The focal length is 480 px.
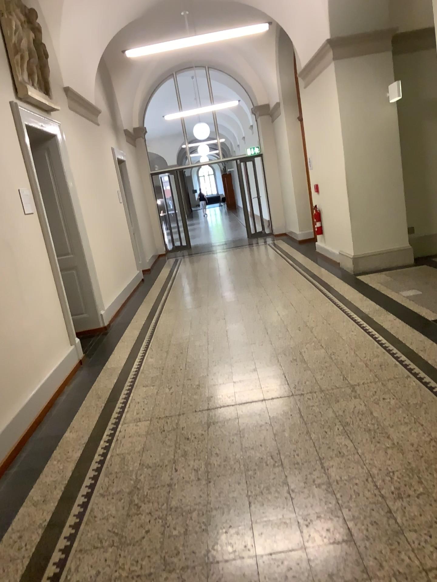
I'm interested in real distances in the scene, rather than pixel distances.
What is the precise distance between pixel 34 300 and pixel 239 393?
187 centimetres

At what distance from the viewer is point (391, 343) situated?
3982 mm

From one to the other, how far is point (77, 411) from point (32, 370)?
48 cm

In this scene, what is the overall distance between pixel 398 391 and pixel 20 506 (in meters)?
2.34

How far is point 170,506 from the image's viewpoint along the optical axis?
7.75ft

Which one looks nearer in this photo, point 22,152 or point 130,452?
point 130,452

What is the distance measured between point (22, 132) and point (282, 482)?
3580 millimetres

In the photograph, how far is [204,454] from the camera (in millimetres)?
2775

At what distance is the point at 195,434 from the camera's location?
9.93 ft

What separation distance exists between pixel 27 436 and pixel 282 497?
1.94m

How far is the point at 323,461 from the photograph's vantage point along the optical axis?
99.5 inches

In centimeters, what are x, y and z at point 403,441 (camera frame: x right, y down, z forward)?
(98, 81, 259)

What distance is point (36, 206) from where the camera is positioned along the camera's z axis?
169 inches

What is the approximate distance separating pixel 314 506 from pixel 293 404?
40.9 inches

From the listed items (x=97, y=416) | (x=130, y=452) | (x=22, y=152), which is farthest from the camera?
(x=22, y=152)

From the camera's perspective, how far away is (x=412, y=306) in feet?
15.8

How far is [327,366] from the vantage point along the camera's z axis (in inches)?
147

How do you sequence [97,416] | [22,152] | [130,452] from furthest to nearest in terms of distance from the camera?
[22,152]
[97,416]
[130,452]

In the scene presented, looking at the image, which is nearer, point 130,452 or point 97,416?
point 130,452

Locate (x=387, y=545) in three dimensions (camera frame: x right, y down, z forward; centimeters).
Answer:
(66, 101, 191)

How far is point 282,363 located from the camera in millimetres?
3949

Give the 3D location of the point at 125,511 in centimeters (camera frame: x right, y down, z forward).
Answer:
(-47, 110, 239)
